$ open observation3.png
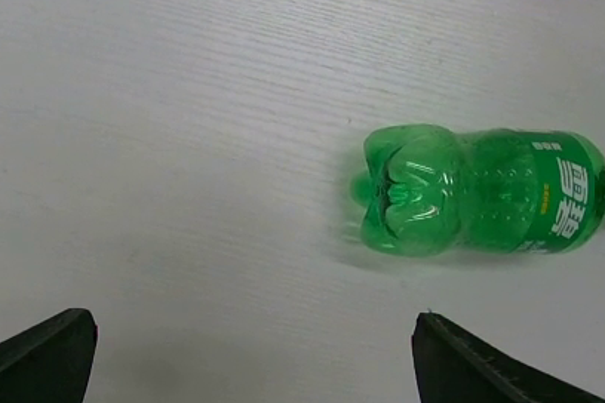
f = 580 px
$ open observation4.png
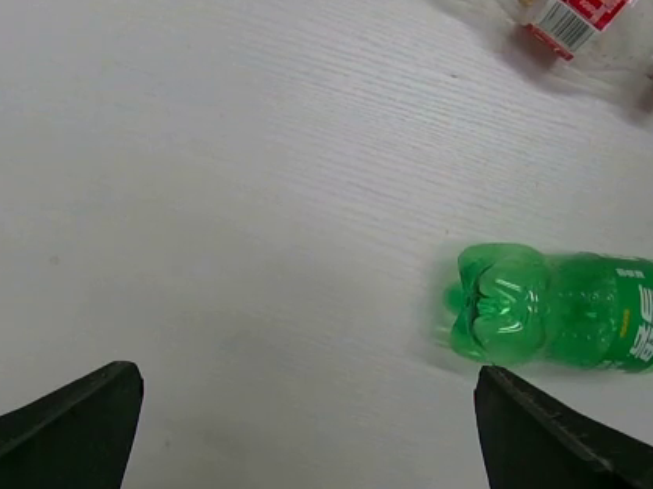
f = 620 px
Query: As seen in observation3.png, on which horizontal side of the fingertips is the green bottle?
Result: right
